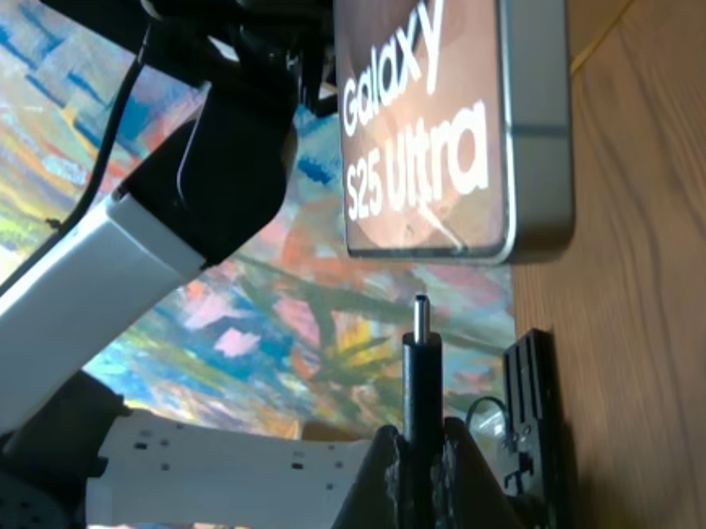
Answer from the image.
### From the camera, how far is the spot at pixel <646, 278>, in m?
0.426

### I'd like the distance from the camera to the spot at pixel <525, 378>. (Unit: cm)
52.0

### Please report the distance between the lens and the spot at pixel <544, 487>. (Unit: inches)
16.7

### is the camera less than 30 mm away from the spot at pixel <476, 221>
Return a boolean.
False

